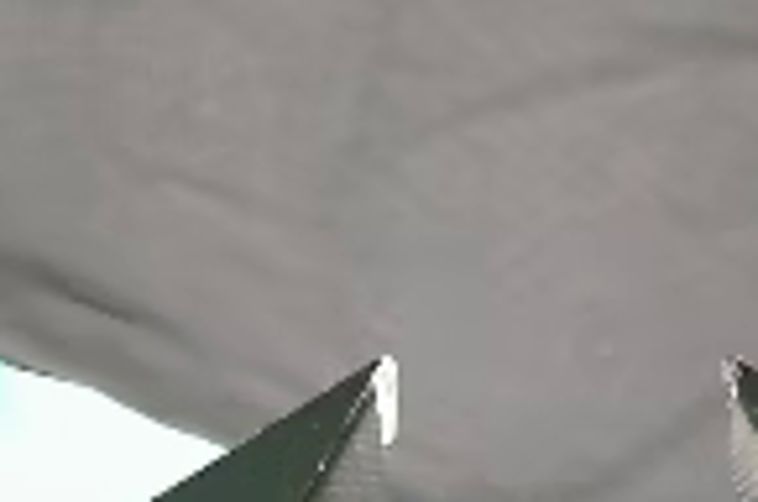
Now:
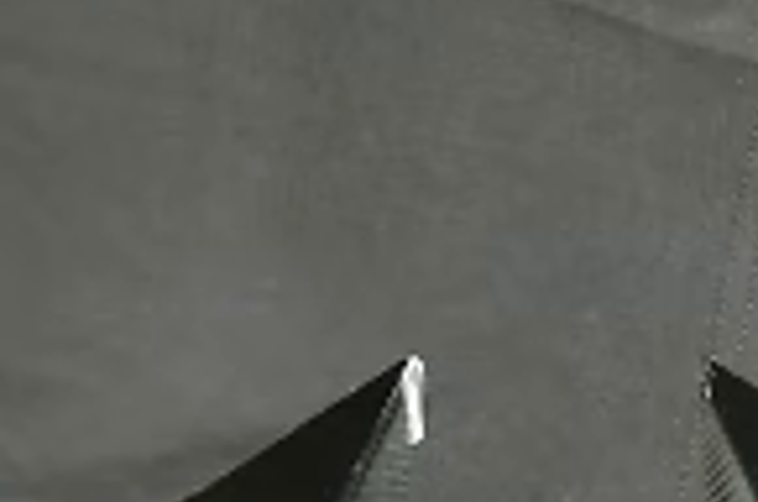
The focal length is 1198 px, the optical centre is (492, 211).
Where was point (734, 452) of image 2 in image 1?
on the gripper
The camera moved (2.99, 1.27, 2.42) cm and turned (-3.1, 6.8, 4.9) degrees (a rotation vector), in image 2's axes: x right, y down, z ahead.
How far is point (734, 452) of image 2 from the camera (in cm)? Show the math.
Same point in image 1: it moves with the camera, so can't triangulate
Depth ~ 15.1 cm
